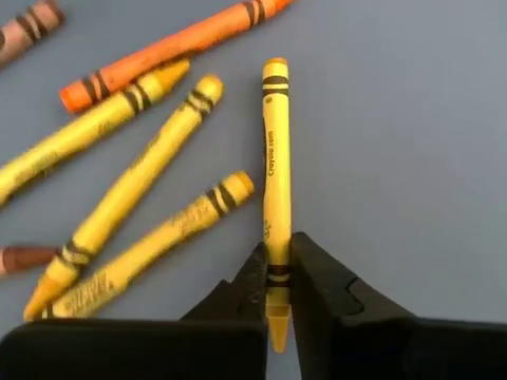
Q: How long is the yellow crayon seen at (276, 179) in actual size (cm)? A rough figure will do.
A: 9 centimeters end to end.
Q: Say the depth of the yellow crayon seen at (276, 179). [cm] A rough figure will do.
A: Looks like 10 centimeters.
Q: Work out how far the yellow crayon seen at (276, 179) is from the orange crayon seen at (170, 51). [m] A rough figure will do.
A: About 0.05 meters apart.
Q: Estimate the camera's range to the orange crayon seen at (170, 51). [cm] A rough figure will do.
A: 11 centimeters from the camera.
